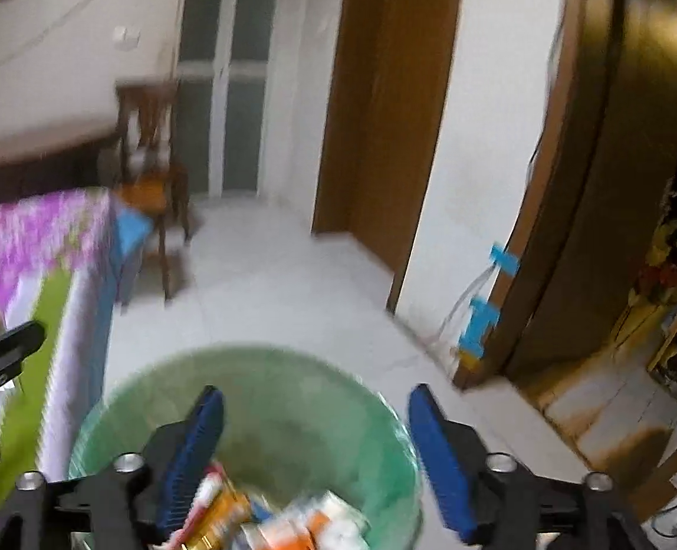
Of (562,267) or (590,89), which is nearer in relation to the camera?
(590,89)

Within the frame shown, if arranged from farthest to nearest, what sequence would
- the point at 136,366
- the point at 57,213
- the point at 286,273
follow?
the point at 286,273
the point at 136,366
the point at 57,213

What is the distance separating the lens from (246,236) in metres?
2.13

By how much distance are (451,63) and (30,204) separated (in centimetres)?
133.7

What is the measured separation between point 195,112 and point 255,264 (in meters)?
1.21

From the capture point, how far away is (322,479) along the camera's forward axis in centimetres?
32.3

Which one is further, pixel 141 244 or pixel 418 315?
pixel 418 315

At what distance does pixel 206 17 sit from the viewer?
1.81 metres

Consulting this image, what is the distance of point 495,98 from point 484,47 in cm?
19.6

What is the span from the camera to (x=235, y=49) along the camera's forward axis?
203.0 cm

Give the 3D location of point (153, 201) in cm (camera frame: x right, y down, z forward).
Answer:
(-74.3, -30.8, 131.7)

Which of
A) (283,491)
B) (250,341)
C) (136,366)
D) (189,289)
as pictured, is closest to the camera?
(283,491)

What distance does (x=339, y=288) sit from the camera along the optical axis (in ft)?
5.85

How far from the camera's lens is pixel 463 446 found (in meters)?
0.08

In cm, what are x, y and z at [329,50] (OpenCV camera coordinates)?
(-3.3, -130.8, 182.4)

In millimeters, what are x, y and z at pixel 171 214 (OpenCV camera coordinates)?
(-1065, -402, 2145)

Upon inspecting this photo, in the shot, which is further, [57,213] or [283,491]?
[57,213]

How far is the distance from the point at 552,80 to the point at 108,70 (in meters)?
2.29

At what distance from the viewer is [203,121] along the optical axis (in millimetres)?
2201

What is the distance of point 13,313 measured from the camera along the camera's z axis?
0.26 metres

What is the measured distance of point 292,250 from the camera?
205.8 centimetres

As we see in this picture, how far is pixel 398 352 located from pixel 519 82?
1.10 meters

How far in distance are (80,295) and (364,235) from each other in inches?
76.03
